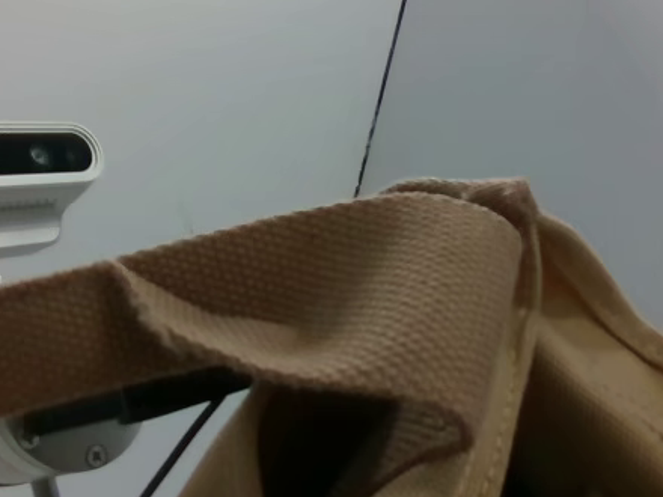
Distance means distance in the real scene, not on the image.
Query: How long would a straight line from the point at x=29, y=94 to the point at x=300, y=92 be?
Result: 260 mm.
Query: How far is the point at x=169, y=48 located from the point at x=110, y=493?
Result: 403 mm.
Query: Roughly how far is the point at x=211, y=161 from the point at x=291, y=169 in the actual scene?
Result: 84 mm.
